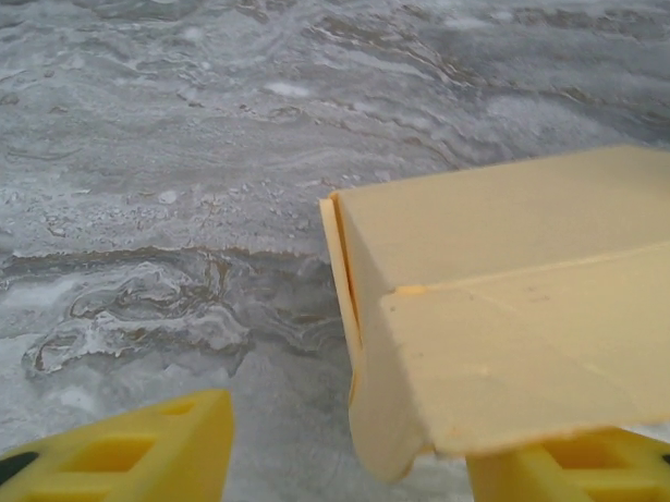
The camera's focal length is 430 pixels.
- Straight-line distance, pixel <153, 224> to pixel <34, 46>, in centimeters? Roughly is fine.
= 23
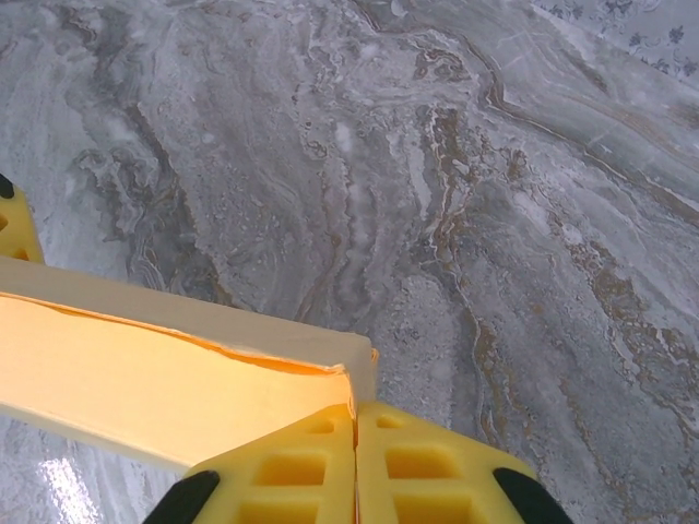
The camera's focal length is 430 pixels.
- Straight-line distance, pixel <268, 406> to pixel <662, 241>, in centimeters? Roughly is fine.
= 30
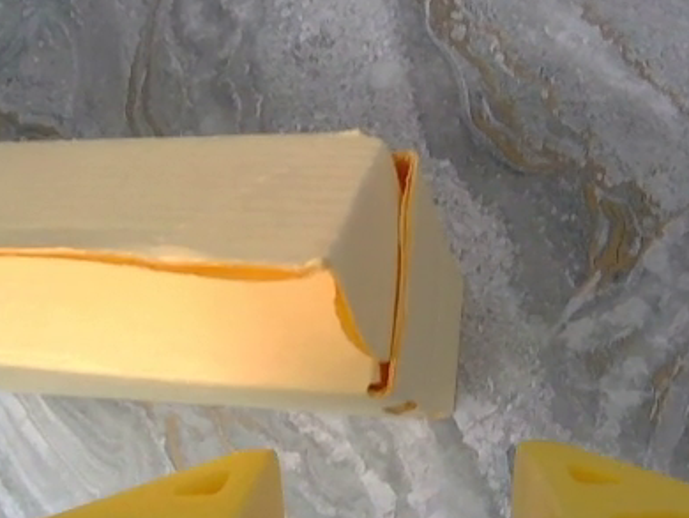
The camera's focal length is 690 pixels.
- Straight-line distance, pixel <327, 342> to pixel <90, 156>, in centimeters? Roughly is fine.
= 6
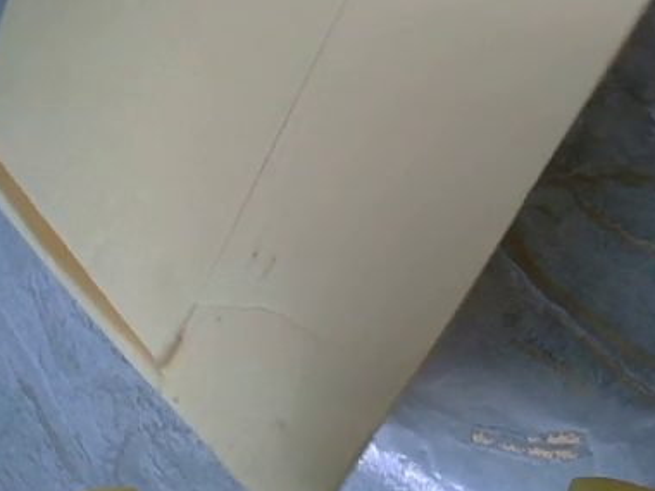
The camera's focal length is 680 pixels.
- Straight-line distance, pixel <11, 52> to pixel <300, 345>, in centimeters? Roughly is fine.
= 11
